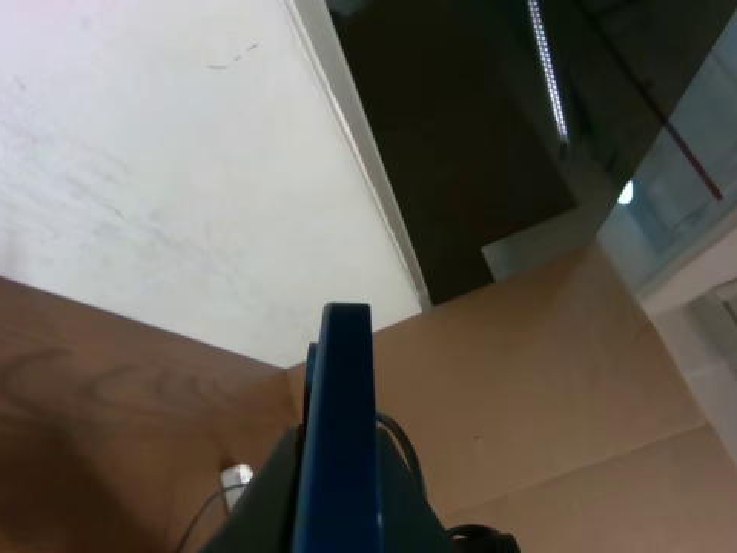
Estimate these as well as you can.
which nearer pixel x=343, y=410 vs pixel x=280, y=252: pixel x=343, y=410
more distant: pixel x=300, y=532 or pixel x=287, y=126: pixel x=287, y=126
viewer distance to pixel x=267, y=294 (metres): 0.740
